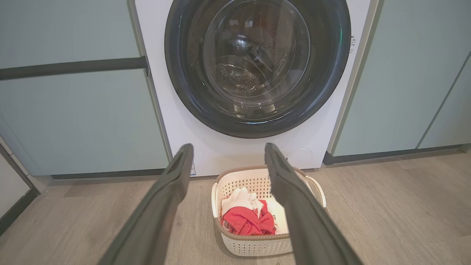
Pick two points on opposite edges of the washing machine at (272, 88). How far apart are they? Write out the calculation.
Actual size ≈ 59.9 cm
Edges: (153, 88), (346, 88)
Size in pixels = 346 - 153 = 193 px
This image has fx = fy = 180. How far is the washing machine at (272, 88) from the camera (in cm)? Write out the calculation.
Depth = focal length * actual size / size in pixels = 180 * 59.9 / 193 = 55.9 cm
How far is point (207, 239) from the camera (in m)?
0.559
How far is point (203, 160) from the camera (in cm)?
70.5
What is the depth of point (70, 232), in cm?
59.9
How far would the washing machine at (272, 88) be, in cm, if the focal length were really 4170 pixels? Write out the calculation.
Depth = focal length * actual size / size in pixels = 4170 * 59.9 / 193 = 1294.2 cm
